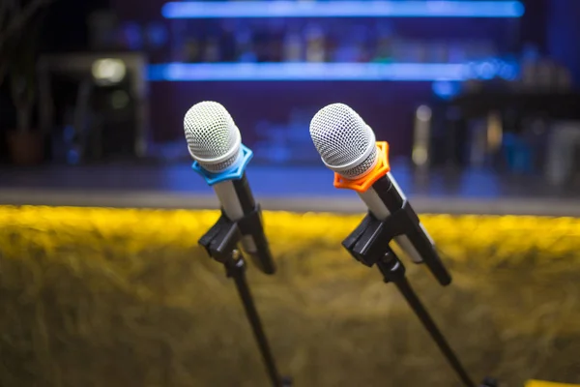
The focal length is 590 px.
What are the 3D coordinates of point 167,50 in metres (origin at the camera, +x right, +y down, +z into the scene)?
(-0.75, -0.88, 3.64)

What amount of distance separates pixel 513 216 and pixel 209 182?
1.05 meters

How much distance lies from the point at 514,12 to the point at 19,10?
2.70 m

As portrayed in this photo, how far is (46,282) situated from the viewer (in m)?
1.95

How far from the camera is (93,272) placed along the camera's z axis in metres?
1.93

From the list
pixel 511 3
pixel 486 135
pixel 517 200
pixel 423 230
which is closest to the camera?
pixel 423 230

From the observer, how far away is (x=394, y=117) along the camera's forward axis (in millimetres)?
3793

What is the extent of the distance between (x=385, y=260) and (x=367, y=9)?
2792mm

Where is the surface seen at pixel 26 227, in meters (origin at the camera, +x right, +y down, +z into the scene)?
(-0.85, 0.11, 1.90)

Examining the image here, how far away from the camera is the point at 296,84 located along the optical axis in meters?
3.77

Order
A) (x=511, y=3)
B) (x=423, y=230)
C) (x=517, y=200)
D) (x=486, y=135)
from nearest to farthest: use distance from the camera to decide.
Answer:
(x=423, y=230)
(x=517, y=200)
(x=486, y=135)
(x=511, y=3)

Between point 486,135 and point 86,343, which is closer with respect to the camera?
point 86,343

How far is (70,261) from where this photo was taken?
1931 millimetres

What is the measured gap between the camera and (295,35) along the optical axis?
363 cm

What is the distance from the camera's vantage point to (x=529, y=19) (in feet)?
11.4

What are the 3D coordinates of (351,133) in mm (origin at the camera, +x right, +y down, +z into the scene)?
(95, -92, 917)

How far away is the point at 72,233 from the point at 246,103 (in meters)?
2.09

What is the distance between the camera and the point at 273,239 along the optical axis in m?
1.86

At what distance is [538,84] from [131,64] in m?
2.07

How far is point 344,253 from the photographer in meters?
1.86

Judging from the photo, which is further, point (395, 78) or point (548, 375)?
point (395, 78)

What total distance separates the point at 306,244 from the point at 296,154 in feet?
3.55

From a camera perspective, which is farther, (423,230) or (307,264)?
(307,264)
